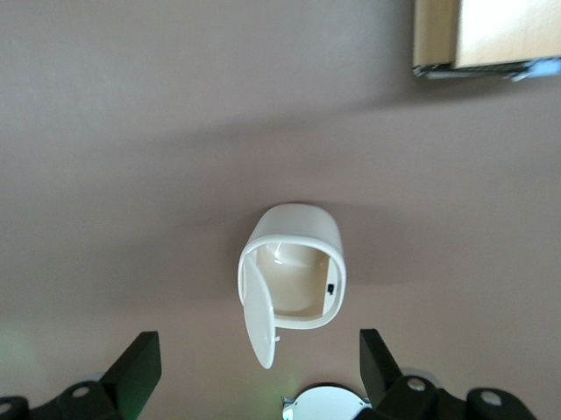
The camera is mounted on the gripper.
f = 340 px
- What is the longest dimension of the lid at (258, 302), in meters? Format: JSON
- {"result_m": 0.128}
